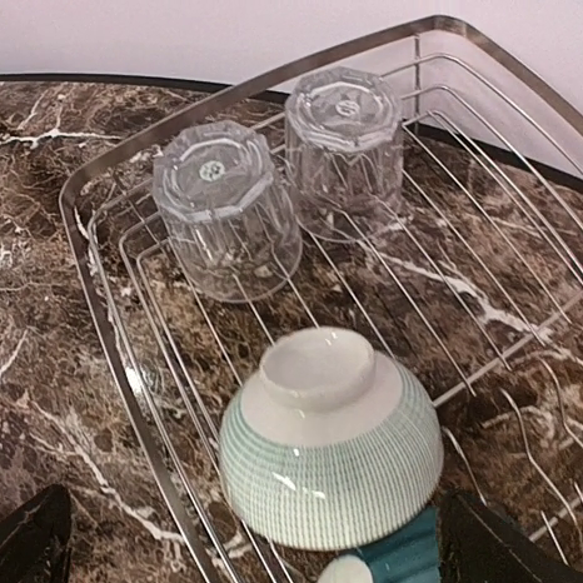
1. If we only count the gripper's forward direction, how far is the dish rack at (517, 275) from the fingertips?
20.0 cm
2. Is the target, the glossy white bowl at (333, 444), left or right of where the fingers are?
right
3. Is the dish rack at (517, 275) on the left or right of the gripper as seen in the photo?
right
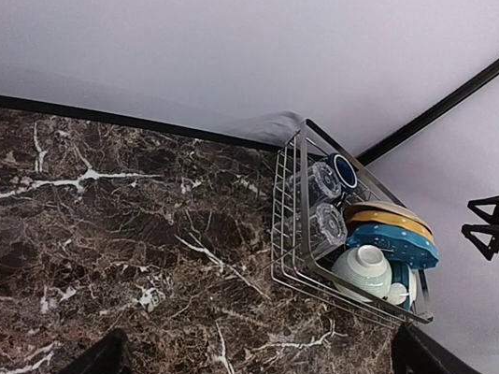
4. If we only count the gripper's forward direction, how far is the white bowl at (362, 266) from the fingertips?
32.9 cm
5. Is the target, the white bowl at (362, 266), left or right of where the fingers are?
right
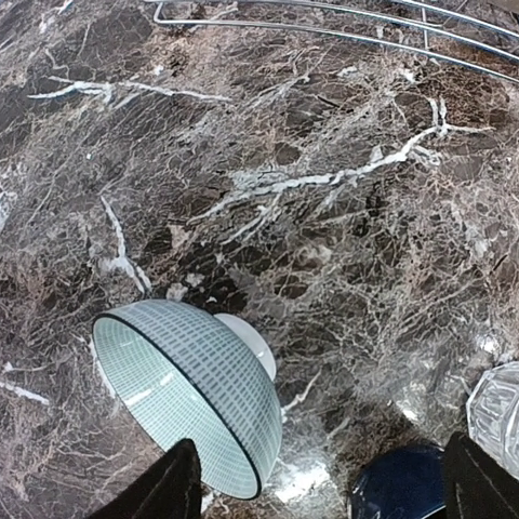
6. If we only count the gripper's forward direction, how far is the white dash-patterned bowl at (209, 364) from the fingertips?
3.6 cm
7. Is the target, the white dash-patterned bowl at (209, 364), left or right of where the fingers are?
left
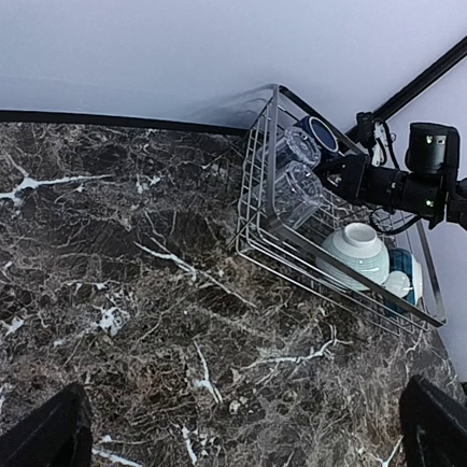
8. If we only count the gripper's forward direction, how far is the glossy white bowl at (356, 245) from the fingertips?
35.8 cm
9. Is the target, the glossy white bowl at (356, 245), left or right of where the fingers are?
right
